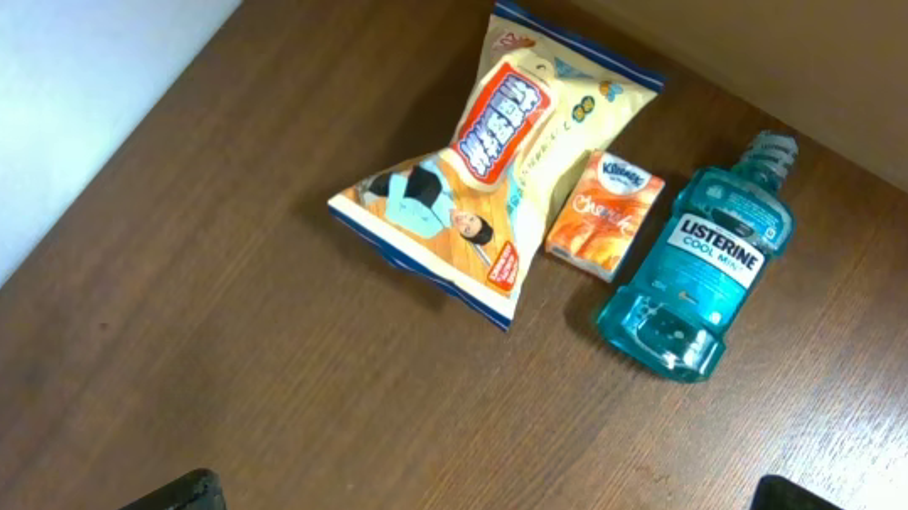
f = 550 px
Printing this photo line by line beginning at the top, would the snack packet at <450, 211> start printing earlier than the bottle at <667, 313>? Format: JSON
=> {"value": "yes"}
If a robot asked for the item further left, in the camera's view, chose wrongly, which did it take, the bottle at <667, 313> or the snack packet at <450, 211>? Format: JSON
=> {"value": "the bottle"}
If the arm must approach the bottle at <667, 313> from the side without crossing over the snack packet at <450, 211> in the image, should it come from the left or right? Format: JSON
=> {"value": "right"}
